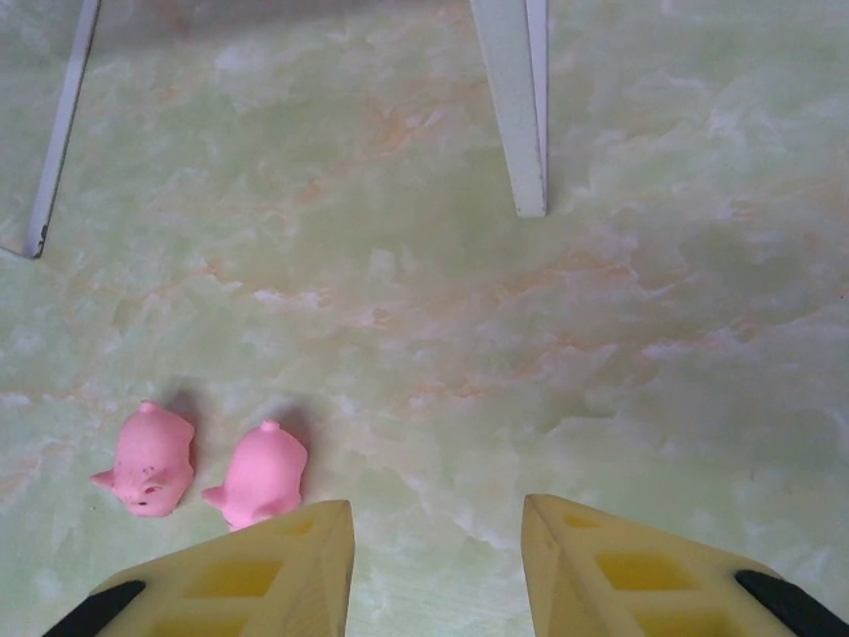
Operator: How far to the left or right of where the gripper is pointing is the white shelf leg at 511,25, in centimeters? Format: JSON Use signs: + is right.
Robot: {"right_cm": 1.8}
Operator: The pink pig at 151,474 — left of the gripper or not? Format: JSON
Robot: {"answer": true}
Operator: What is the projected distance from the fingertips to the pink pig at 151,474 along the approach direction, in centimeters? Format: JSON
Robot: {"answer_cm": 9.9}
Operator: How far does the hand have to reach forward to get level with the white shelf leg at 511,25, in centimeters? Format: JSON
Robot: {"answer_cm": 6.8}
